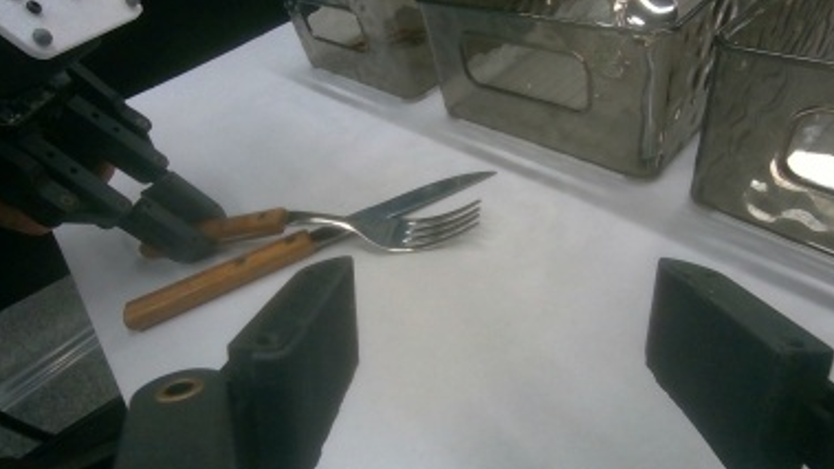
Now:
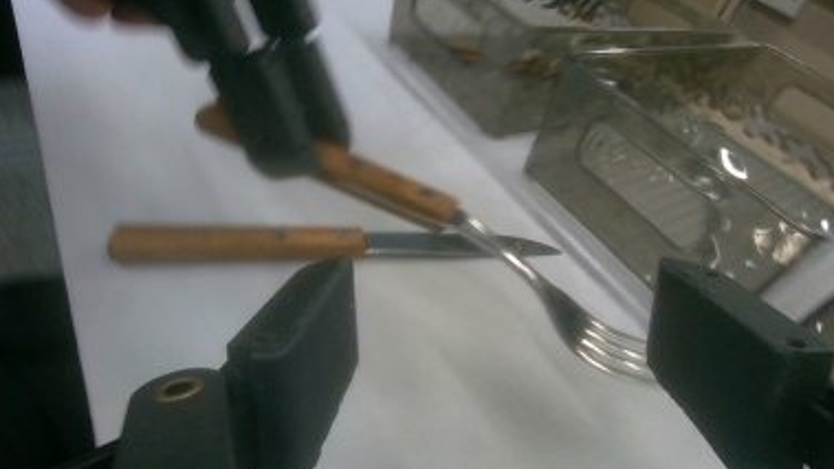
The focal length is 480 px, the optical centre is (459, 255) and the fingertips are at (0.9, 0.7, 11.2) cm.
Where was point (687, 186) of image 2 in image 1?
[555, 52]
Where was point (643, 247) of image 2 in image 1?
[558, 126]
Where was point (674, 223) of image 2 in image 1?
[566, 91]
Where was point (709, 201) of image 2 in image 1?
[576, 55]
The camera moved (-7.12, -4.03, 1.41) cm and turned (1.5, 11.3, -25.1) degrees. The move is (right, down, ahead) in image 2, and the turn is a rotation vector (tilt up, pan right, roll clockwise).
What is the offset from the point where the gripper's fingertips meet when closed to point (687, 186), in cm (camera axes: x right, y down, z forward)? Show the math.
In image 1: (555, 52)
Lens distortion: small
Without the rotation = (555, 52) rotated by (-1.5, -11.3, 25.1) degrees = (532, 110)
Disparity in x = 532 - 687 = -155 px
Pixels from centre = 532 - 459 = 73 px
Depth = (focal length * move right - pixels from centre * move ahead) / disparity = (480 * (-7.12) - 73 * 1.41) / (-155) = (-3417.6 - 102.93) / (-155) = -3520.53 / (-155) = 22.7 cm
Right of the camera = (x - centre x) * depth / focal length = (687 - 459) * 22.7 / 480 = 10.8 cm
Down from the camera = (y - centre y) * depth / focal length = (186 - 255) * 22.7 / 480 = -3.3 cm
Offset = (right, down, depth) - fingertips = (10.8, -3.3, 22.7) - (0.9, 0.7, 11.2) = (9.9, -4.0, 11.5) cm
Between the fingers? no
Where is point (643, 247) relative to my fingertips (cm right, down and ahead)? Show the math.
In image 1: (558, 126)
Lens distortion: small
Without the rotation = (558, 126) rotated by (-1.5, -11.3, 25.1) degrees = (505, 175)
Disparity in x = 505 - 643 = -138 px
Pixels from centre = 505 - 459 = 46 px
Depth = (focal length * move right - pixels from centre * move ahead) / disparity = (480 * (-7.12) - 46 * 1.41) / (-138) = (-3417.6 - 64.86) / (-138) = -3482.46 / (-138) = 25.2 cm
Right of the camera = (x - centre x) * depth / focal length = (643 - 459) * 25.2 / 480 = 9.7 cm
Down from the camera = (y - centre y) * depth / focal length = (247 - 255) * 25.2 / 480 = -0.4 cm
Offset = (right, down, depth) - fingertips = (9.7, -0.4, 25.2) - (0.9, 0.7, 11.2) = (8.8, -1.1, 14.0) cm
Between the fingers? no
